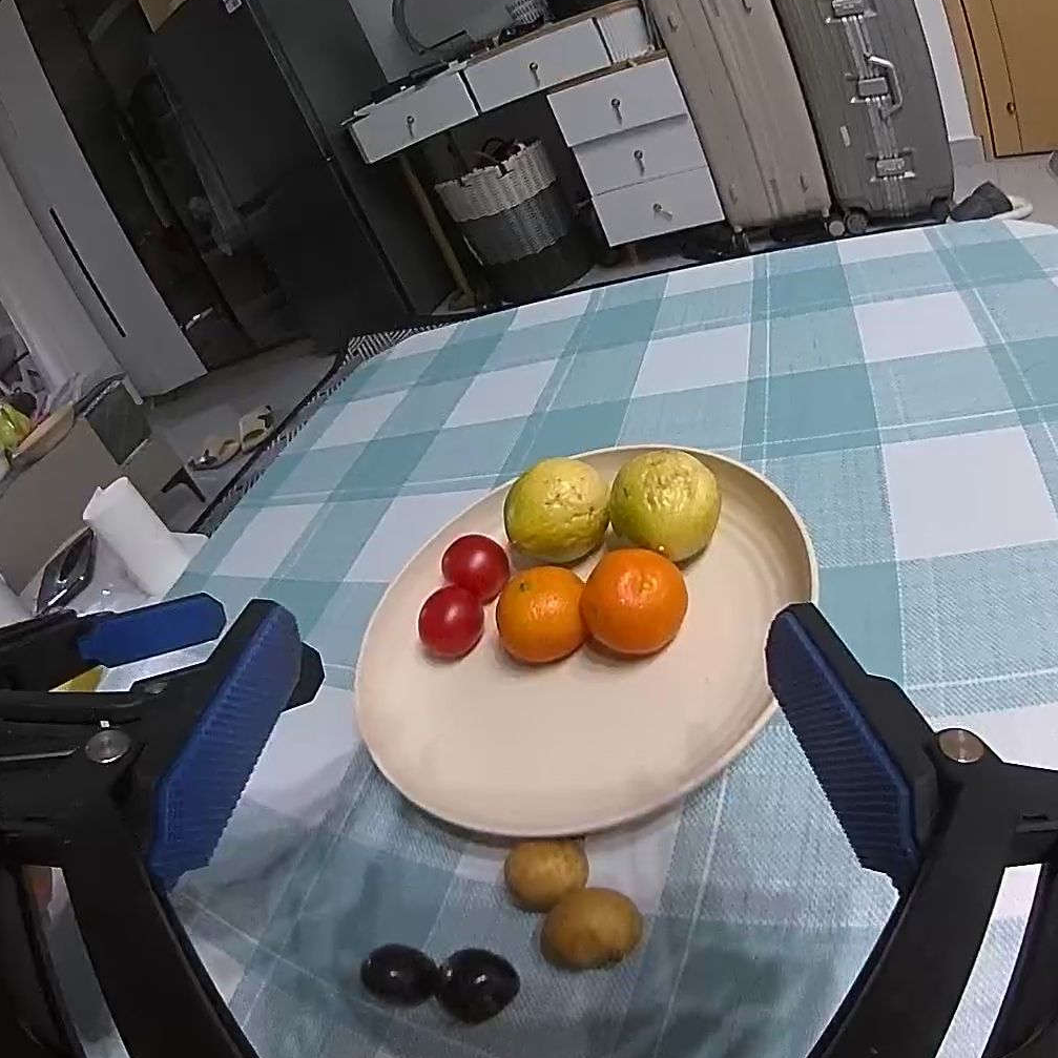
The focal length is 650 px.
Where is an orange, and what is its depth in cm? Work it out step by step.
Pixel: (635, 604)
Edge pixels: (611, 648), (658, 554)
Apparent size = √((658 − 611)² + (648 − 554)²) = 105 px
Actual size ≈ 3.9 cm
Depth = focal length × actual size ÷ apparent size = 650 × 3.9 ÷ 105 = 24.1 cm
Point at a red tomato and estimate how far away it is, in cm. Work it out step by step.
Pixel: (448, 623)
Edge pixels: (450, 585), (450, 658)
Apparent size = 658 − 585 = 73 px
Actual size ≈ 3.2 cm
Depth = focal length × actual size ÷ apparent size = 650 × 3.2 ÷ 73 = 28.5 cm
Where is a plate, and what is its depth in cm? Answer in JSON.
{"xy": [587, 742], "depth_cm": 22.1}
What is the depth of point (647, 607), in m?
0.227
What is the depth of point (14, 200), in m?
2.317
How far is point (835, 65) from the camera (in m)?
1.213
